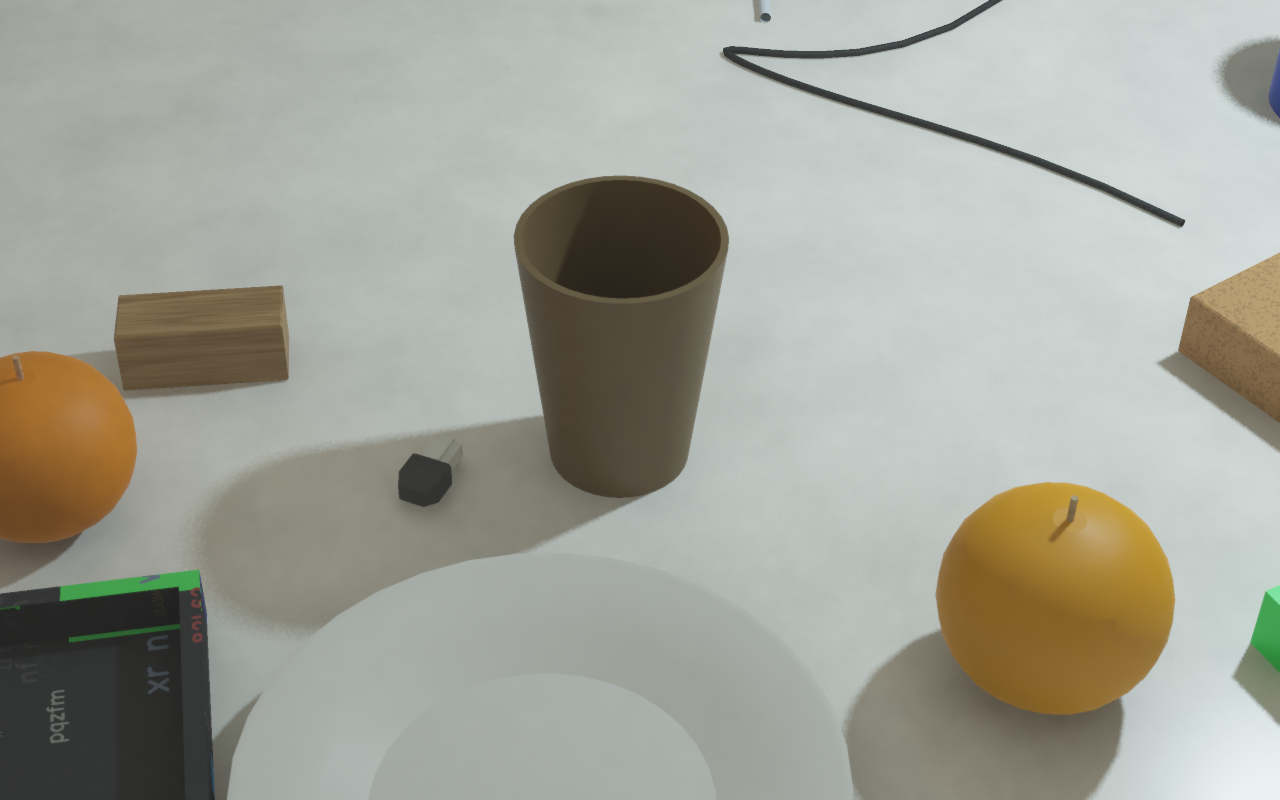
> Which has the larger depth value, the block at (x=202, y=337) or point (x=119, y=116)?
Point (x=119, y=116)
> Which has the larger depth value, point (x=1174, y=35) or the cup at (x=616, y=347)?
Point (x=1174, y=35)
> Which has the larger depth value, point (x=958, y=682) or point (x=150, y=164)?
Point (x=150, y=164)
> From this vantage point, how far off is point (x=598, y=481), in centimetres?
About 82.4 cm
